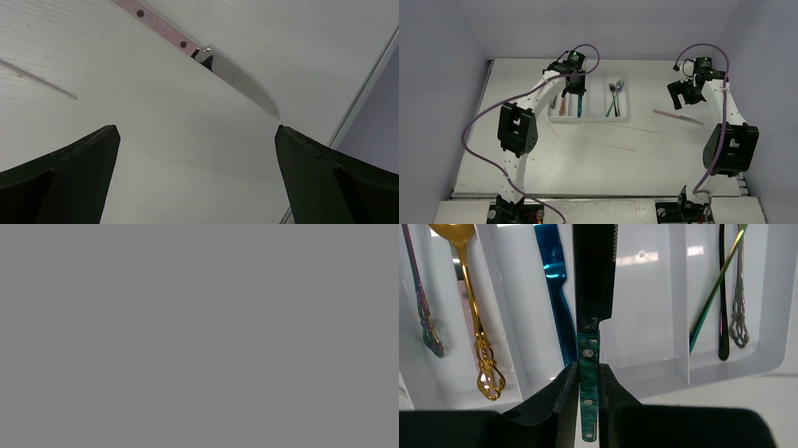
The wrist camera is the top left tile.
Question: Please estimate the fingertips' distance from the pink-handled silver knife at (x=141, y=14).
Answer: ~13.6 centimetres.

